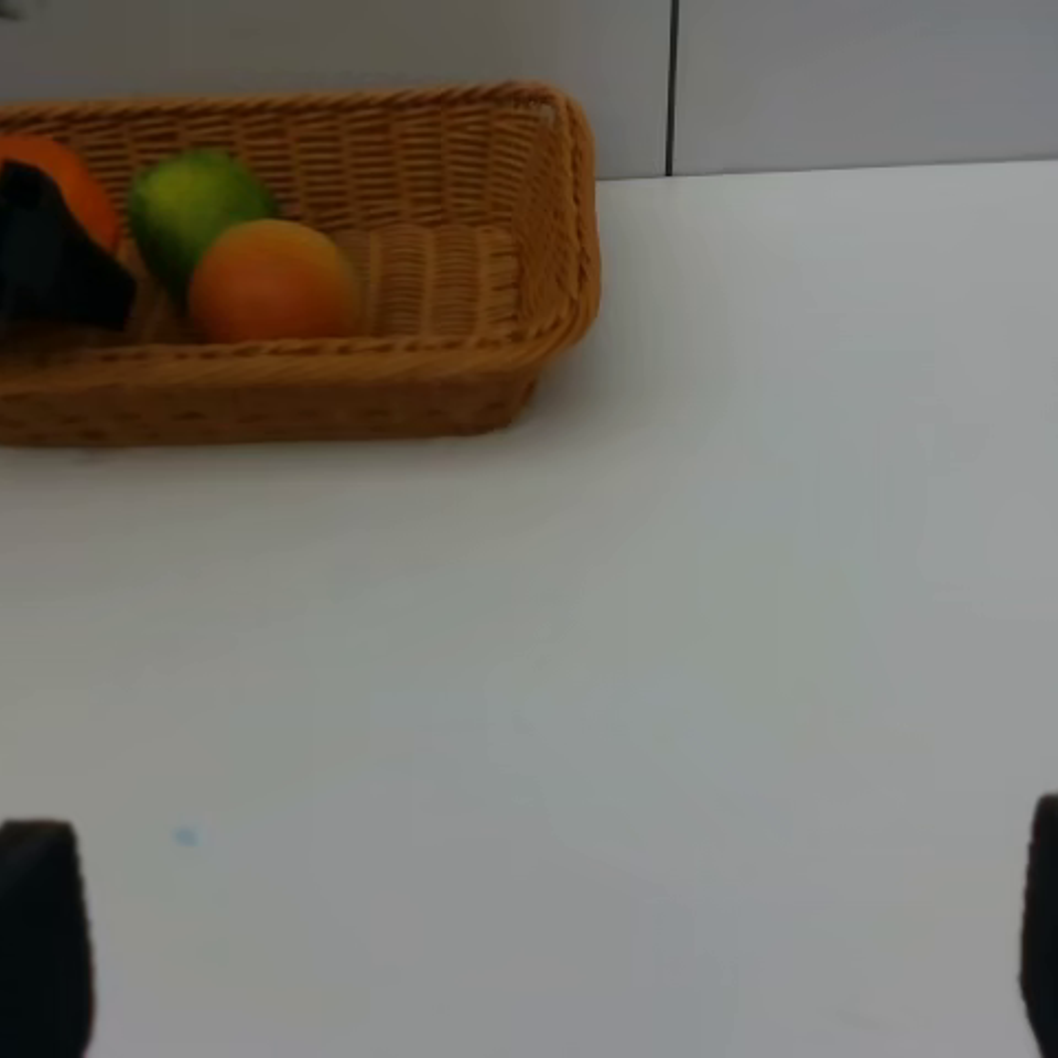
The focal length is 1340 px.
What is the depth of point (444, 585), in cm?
49.7
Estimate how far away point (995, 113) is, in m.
0.649
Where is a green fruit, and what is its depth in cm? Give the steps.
Location: (199, 192)
Endpoints: (143, 254), (241, 165)
Apparent size = √((241 − 143)² + (254 − 165)²) = 132 px
True size ≈ 5.7 cm
Distance from the camera = focal length × true size / apparent size = 1340 × 5.7 / 132 = 57.9 cm
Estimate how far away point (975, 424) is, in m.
0.542
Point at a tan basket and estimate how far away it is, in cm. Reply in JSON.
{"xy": [455, 192], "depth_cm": 64.1}
